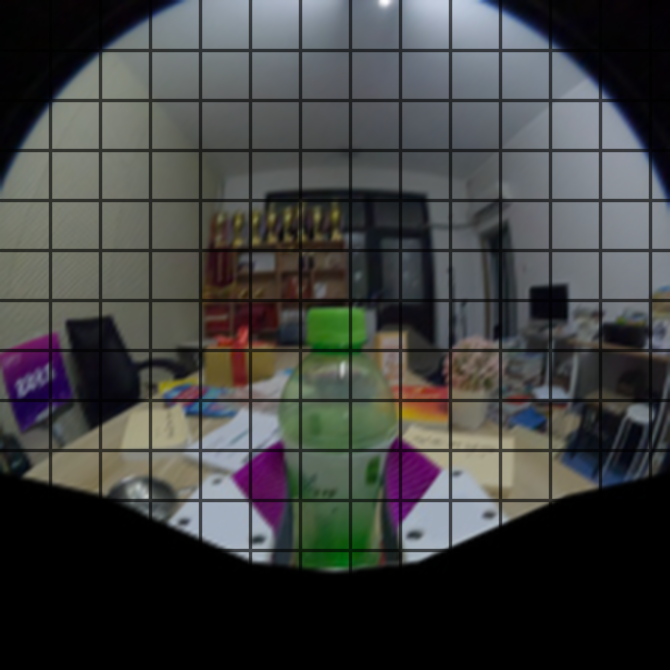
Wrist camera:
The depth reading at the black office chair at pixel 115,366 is 1.1 m.
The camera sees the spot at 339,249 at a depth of 3.2 m.
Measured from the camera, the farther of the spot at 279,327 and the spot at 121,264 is the spot at 279,327.
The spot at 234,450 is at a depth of 0.3 m.
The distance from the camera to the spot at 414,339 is 2.8 m.
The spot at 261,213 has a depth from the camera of 3.0 m.
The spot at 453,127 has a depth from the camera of 1.9 m.
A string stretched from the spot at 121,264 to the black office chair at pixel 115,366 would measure 0.8 m.
